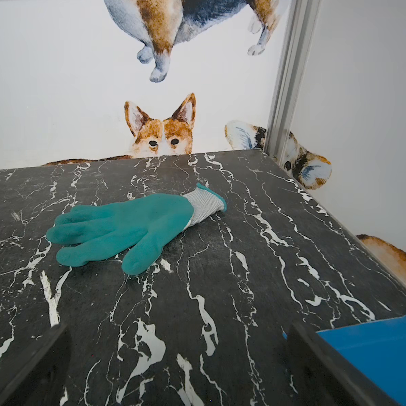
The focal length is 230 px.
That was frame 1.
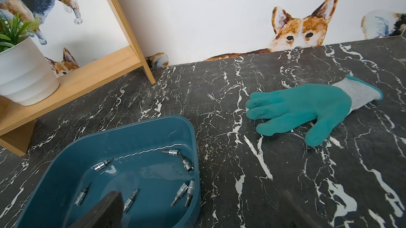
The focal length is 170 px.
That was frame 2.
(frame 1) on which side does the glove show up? left
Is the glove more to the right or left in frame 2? right
